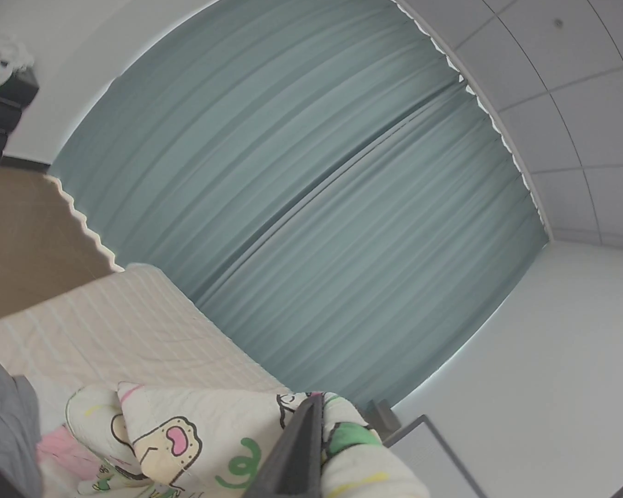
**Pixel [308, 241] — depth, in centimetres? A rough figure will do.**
150 centimetres

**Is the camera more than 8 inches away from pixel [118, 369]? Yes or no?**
yes

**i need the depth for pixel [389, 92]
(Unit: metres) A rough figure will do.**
1.46 metres

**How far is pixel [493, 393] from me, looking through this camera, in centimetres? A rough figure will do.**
116 centimetres

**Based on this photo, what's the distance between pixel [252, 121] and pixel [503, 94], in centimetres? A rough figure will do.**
183 centimetres

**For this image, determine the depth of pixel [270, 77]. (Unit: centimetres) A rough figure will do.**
138 centimetres

